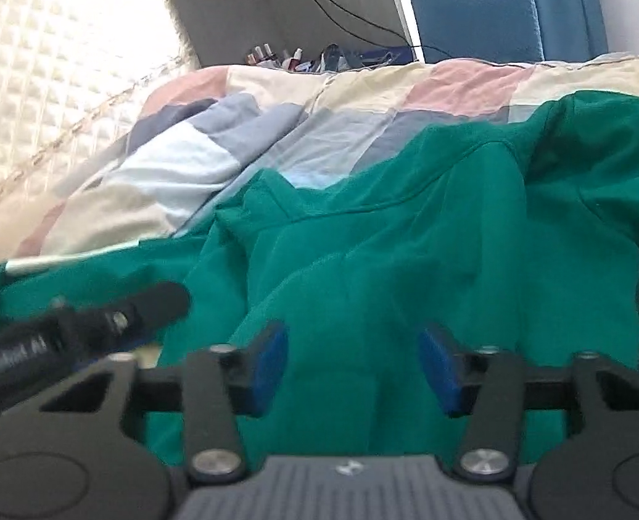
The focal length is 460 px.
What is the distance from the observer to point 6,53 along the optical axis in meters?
0.740

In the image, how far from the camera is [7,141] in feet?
2.540

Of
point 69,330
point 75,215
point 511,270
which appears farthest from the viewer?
point 75,215

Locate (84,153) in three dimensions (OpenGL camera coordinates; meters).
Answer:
(-0.536, 0.231, -0.924)

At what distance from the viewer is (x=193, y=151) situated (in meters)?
0.652

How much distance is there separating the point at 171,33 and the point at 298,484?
130.2cm

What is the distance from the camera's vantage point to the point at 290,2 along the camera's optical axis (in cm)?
146.0

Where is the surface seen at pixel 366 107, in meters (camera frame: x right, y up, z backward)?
(0.079, 0.265, -0.765)

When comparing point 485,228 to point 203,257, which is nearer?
point 485,228

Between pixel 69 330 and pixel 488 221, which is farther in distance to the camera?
pixel 488 221

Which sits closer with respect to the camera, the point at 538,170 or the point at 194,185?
the point at 538,170

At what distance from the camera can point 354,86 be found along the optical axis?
81.0 cm

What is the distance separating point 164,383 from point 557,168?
1.251ft

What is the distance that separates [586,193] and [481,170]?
0.089 meters

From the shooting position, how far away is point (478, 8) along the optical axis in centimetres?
118.5

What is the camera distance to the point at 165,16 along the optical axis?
3.555ft

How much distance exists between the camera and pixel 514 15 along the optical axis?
1.136 m

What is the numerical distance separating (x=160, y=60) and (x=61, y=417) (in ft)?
4.008

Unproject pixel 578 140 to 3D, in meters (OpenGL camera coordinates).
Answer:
(0.236, 0.107, -0.362)

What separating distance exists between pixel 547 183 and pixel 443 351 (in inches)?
12.05

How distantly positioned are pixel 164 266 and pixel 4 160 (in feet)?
2.039

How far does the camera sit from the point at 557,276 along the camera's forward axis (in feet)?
0.916

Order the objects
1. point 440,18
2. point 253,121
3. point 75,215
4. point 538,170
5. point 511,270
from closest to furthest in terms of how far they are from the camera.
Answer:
1. point 511,270
2. point 538,170
3. point 75,215
4. point 253,121
5. point 440,18
